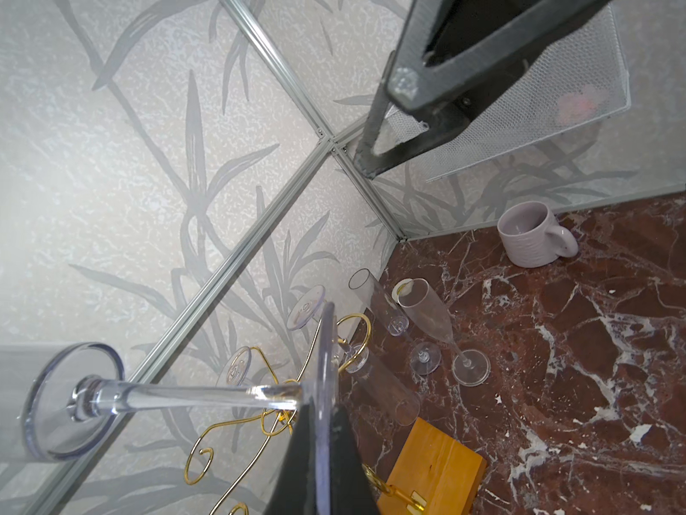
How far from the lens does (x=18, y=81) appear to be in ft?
1.464

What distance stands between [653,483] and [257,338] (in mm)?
650

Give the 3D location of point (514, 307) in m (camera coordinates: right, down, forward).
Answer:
(0.329, 0.090, 0.580)

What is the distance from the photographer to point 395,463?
52.3cm

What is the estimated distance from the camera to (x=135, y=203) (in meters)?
0.546

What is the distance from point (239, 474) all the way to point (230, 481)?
0.020 m

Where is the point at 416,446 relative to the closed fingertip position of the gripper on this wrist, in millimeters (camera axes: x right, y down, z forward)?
(129, 249, 404)

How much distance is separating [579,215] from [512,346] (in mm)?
306

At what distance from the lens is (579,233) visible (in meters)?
0.595

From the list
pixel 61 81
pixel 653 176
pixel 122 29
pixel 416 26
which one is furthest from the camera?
pixel 653 176

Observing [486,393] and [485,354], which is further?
[485,354]

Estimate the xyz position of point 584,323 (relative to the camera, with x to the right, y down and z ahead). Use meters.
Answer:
(0.384, 0.099, 0.488)

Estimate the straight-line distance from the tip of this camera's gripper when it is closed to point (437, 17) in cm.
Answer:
13.4

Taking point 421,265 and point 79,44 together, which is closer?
point 79,44

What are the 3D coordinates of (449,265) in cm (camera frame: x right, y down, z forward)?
(27.1, 1.8, 76.7)

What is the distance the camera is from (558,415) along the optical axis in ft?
1.416

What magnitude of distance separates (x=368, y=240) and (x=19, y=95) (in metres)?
0.834

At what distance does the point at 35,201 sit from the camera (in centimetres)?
45.0

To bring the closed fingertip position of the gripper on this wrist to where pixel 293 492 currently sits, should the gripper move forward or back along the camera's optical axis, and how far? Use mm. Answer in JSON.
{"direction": "back", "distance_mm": 34}

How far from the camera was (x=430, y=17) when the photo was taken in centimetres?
10.2

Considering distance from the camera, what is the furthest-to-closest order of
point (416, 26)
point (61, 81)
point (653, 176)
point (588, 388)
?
point (653, 176)
point (61, 81)
point (588, 388)
point (416, 26)

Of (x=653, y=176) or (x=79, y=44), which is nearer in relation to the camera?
(x=79, y=44)

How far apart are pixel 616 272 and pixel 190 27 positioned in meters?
0.973

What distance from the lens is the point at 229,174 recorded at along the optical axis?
67.8 cm

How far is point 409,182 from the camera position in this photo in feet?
2.885

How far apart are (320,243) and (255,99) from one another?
39.8 cm

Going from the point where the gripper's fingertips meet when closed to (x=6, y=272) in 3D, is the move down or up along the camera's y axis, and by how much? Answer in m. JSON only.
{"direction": "up", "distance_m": 0.028}
